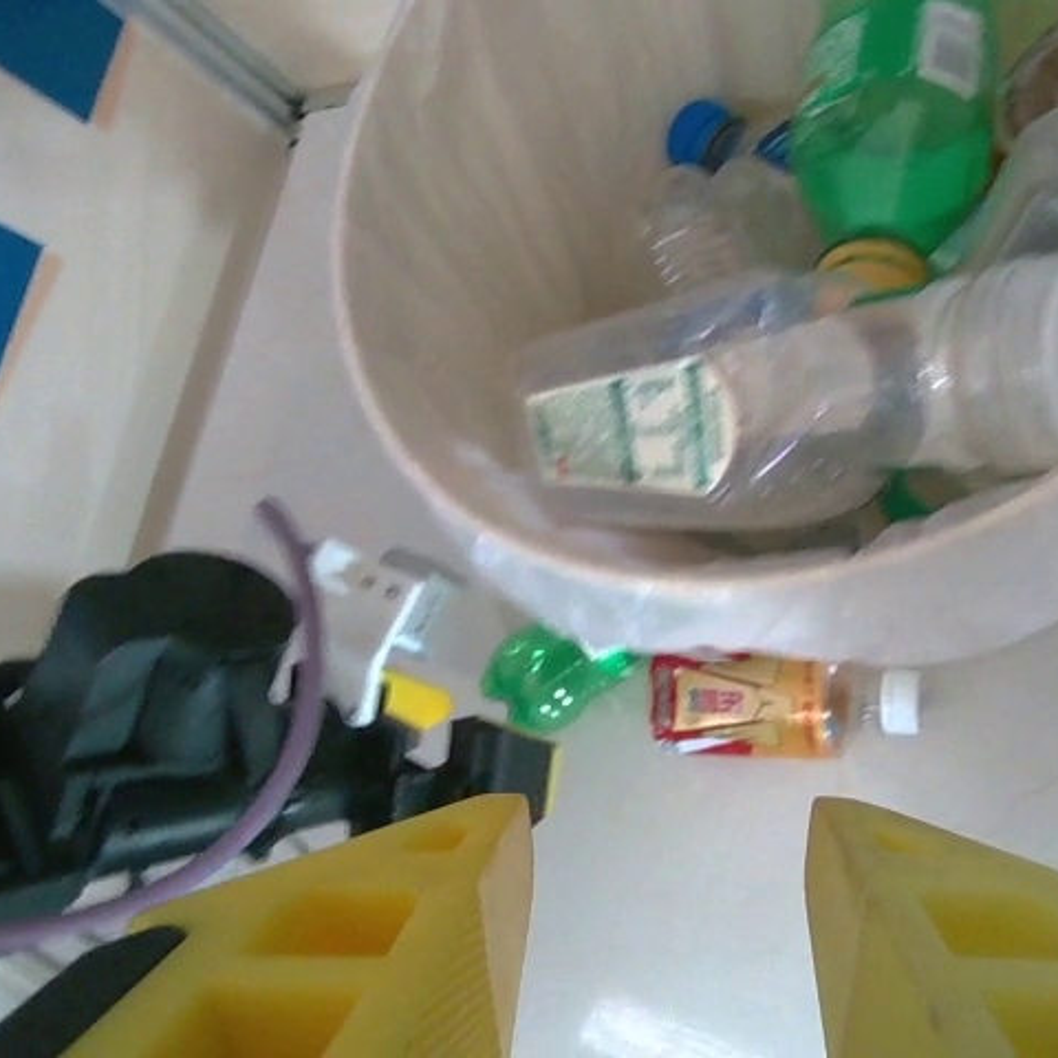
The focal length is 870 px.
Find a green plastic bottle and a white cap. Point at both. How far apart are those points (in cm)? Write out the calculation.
Green plastic bottle: pixel (893, 126), depth ≈ 23.8 cm
White cap: pixel (1050, 325), depth ≈ 15.4 cm
Offset in the image plane ≈ 7.5 cm
Depth offset = 23.8 - 15.4 = 8.4 cm
Straight-line distance = √(offset in the image plane² + depth offset²) = √(7.5² + 8.4²) = 11.3 cm
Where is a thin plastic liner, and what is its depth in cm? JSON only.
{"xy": [512, 120], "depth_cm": 30.7}
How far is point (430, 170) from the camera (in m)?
0.29
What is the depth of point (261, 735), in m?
0.31
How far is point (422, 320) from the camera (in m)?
0.27
